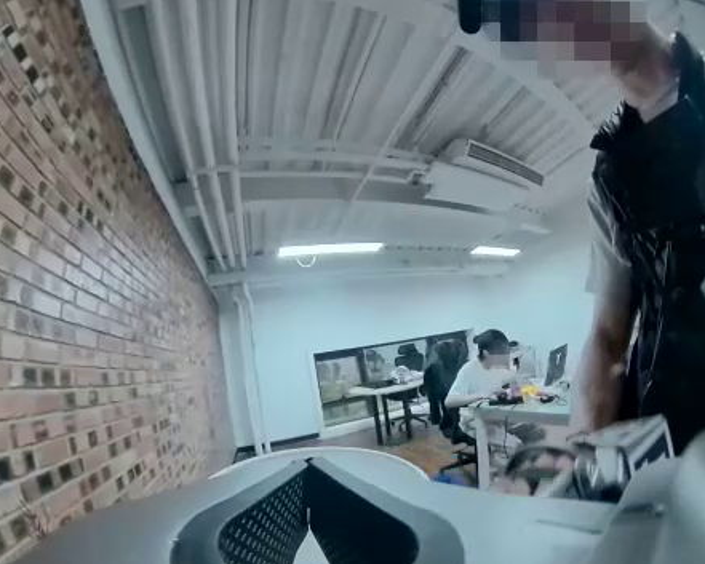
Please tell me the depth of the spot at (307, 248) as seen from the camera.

approximately 8.5 feet

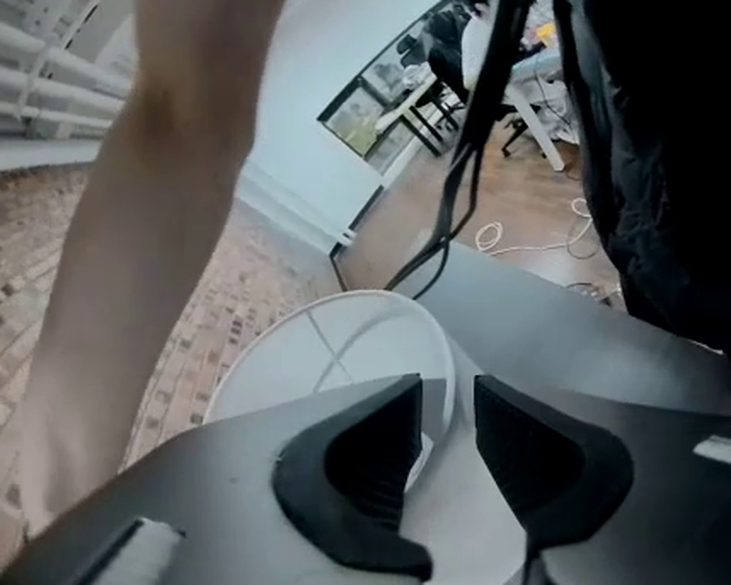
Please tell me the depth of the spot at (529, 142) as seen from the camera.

approximately 5.0 feet

